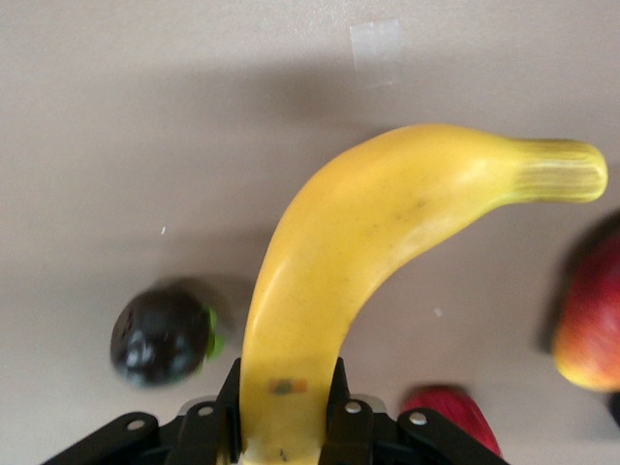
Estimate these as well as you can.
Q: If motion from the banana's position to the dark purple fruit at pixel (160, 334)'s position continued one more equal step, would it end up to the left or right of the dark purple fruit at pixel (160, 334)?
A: left
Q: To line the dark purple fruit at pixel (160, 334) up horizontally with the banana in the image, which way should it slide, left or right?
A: right
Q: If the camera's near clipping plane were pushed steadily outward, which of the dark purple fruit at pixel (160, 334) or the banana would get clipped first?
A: the banana
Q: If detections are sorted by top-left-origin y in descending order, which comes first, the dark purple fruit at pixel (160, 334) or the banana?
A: the dark purple fruit
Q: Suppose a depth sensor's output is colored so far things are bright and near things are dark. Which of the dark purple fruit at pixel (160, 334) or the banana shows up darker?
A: the banana
